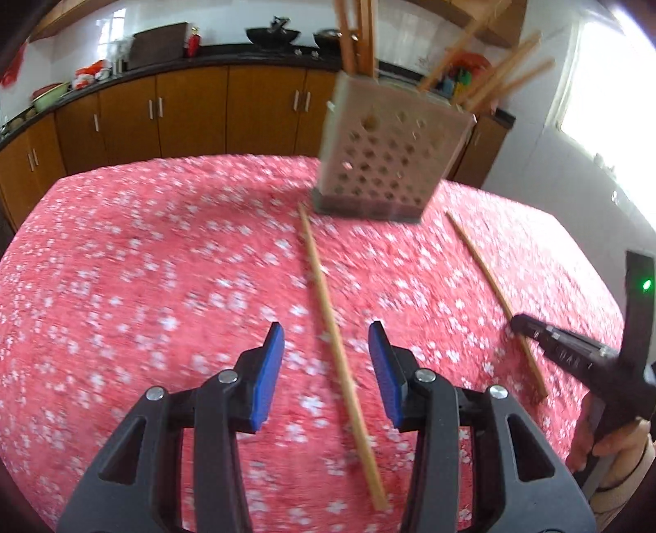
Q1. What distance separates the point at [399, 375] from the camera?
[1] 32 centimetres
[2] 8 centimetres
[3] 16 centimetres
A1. [2]

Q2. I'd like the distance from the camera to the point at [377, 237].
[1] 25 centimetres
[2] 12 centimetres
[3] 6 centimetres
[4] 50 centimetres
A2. [1]

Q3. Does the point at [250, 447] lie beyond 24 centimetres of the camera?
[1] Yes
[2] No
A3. [2]

